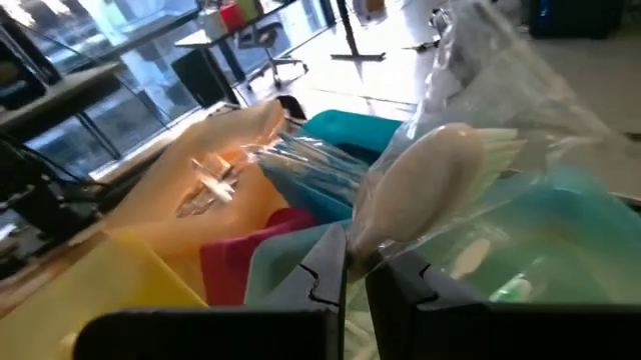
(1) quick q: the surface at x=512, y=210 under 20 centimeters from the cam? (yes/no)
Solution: no
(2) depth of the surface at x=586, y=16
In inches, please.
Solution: It's about 83.2 inches away.
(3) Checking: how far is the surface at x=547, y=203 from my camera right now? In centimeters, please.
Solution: The depth is 22.8 centimeters.
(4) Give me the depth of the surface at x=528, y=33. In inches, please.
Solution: It's roughly 94.3 inches from the lens.
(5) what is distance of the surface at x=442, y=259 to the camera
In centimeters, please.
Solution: Around 23.0 centimeters.
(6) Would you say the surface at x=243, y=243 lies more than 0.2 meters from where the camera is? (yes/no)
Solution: yes
